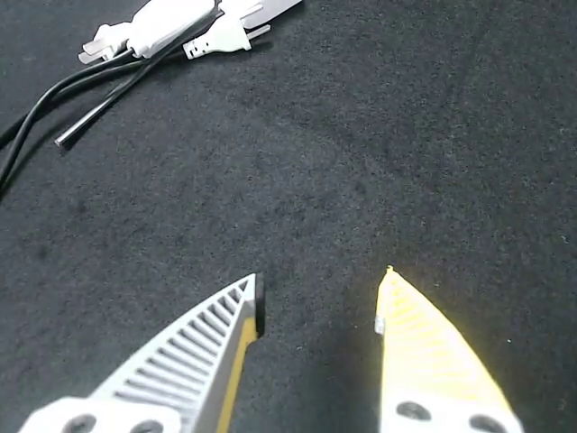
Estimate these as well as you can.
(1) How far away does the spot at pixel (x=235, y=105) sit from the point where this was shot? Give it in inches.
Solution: 9.0 inches.
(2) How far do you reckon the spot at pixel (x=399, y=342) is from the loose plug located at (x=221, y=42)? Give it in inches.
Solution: 8.0 inches.
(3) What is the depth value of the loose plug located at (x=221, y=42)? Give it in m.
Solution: 0.240 metres.
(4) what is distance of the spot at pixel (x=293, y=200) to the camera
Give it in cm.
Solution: 19.8 centimetres.
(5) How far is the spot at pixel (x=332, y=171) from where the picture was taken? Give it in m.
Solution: 0.205 metres.
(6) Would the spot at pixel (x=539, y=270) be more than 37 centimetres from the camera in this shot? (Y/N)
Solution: N.
